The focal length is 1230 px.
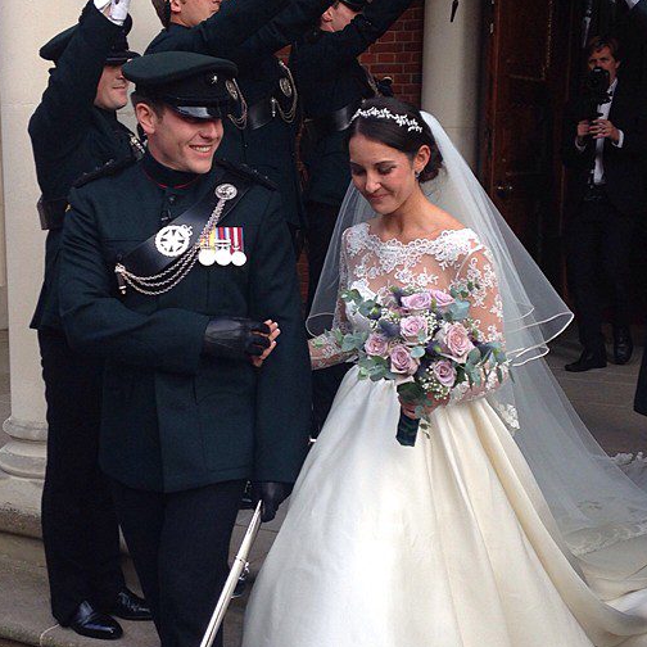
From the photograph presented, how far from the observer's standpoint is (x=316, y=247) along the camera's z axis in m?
5.14

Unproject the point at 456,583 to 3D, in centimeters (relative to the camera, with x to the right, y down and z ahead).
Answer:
(35, 69, 325)

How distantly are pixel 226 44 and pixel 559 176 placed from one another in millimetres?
5345

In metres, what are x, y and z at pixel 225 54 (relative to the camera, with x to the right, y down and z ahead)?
(-0.33, -0.90, 4.12)

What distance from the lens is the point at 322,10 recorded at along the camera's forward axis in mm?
4239

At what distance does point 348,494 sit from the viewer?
10.6 feet

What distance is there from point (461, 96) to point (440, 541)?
5.34 metres

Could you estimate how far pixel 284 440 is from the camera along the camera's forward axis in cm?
318

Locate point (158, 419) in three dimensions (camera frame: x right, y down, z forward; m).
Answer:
(-0.42, 0.25, 3.14)

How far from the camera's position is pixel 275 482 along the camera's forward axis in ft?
10.4

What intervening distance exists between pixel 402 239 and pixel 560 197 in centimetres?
561

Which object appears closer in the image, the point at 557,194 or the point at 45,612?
the point at 45,612

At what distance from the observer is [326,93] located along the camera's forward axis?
499cm

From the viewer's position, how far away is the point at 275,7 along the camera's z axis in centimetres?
396

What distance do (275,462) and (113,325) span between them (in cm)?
54

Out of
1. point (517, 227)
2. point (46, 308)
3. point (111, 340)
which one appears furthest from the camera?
point (517, 227)

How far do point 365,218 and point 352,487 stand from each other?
110 cm

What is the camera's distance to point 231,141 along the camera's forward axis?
4476 mm

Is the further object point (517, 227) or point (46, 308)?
point (517, 227)

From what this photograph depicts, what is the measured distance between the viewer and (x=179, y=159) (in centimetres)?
320

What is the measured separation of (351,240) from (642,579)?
151 centimetres

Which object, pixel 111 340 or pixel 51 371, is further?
pixel 51 371

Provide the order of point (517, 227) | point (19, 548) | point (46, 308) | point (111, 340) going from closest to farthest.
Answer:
point (111, 340), point (46, 308), point (19, 548), point (517, 227)
